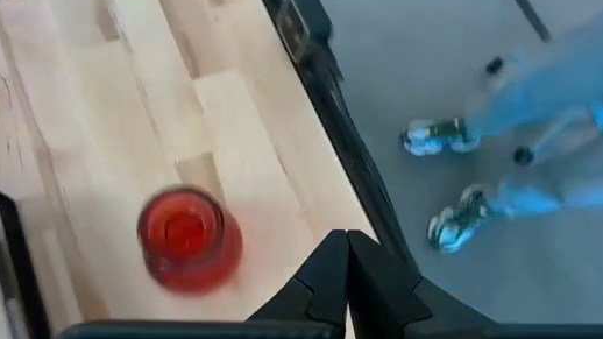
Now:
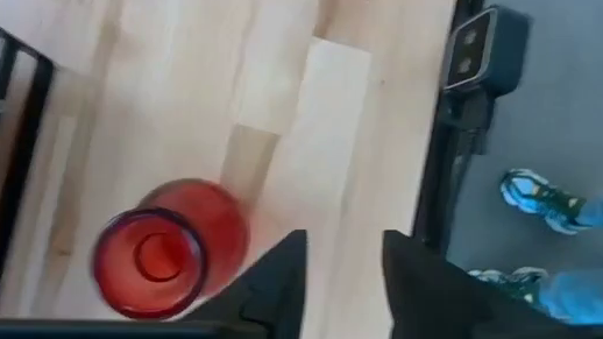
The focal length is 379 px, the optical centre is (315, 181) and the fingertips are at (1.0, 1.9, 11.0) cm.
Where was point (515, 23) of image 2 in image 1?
out of view
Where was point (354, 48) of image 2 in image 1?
[222, 71]
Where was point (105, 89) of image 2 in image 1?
[64, 195]
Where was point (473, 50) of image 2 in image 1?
[295, 26]
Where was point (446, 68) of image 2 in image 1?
[288, 50]
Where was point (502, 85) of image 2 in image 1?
[324, 31]
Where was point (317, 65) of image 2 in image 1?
[206, 96]
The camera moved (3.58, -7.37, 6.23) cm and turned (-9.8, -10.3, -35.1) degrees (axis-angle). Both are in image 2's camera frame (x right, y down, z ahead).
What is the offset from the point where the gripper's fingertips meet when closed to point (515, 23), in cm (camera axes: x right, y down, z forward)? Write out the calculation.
Match in image 1: out of view, so can't triangulate
Depth: about 21.4 cm
Right of the camera = (x - centre x) * depth / focal length = (515 - 315) * 21.4 / 379 = 11.3 cm
Down from the camera = (y - centre y) * depth / focal length = (23 - 181) * 21.4 / 379 = -8.9 cm
Offset = (right, down, depth) - fingertips = (11.3, -8.9, 21.4) - (1.0, 1.9, 11.0) = (10.3, -10.8, 10.4) cm
Between the fingers? no
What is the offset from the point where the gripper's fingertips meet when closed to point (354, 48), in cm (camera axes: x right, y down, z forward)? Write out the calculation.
Match in image 1: (222, 71)
Lens distortion: small
Without the rotation = (222, 71) rotated by (9.8, 10.3, 35.1) degrees = (388, -14)
Disparity in y = -14 - 48 = -62 px
Pixels from centre = -14 - 181 = -195 px
Depth = (focal length * move down - pixels from centre * move ahead) / disparity = (379 * (-7.37) - (-195) * 6.23) / (-62) = (-2793.23 - (-1214.85)) / (-62) = -1578.38 / (-62) = 25.5 cm
Right of the camera = (x - centre x) * depth / focal length = (354 - 315) * 25.5 / 379 = 2.6 cm
Down from the camera = (y - centre y) * depth / focal length = (48 - 181) * 25.5 / 379 = -8.9 cm
Offset = (right, down, depth) - fingertips = (2.6, -8.9, 25.5) - (1.0, 1.9, 11.0) = (1.6, -10.8, 14.5) cm
Between the fingers? no
